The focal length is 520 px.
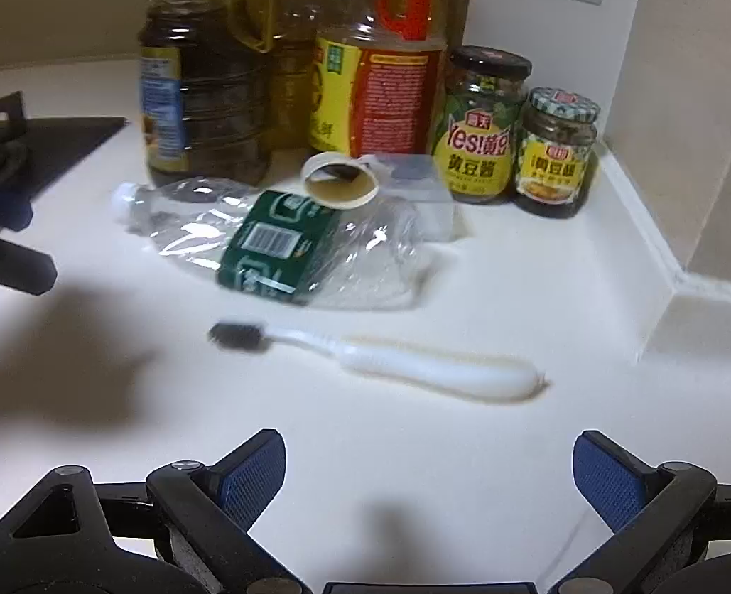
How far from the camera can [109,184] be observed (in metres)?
0.44

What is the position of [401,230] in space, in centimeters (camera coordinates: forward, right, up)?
(32.9, 2.2, 4.1)

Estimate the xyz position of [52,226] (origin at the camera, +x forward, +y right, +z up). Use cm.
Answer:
(38.0, -25.7, 5.8)

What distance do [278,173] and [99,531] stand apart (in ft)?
1.37

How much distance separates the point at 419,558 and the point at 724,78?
0.972 feet

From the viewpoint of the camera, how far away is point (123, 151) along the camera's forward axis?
1.627 ft

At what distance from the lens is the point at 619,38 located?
39.2 cm

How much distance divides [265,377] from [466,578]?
0.14 meters

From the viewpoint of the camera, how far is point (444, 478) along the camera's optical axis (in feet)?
0.75

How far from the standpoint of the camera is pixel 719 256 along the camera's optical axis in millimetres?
261

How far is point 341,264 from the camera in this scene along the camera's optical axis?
329 mm

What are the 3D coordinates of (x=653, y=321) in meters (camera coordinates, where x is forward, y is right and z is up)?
(0.283, 0.170, -0.014)

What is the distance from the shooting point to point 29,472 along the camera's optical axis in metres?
0.21

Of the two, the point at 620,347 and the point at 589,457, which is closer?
the point at 589,457

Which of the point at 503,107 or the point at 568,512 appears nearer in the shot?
the point at 568,512

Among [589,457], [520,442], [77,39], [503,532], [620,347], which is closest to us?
[589,457]

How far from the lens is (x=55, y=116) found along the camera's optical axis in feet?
1.89

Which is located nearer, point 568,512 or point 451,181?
point 568,512

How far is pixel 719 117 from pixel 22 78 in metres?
0.82

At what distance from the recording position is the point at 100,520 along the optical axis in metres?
0.07

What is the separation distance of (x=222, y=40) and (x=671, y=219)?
333mm

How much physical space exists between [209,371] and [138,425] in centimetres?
4.9

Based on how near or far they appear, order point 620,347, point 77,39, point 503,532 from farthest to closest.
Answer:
point 77,39, point 620,347, point 503,532
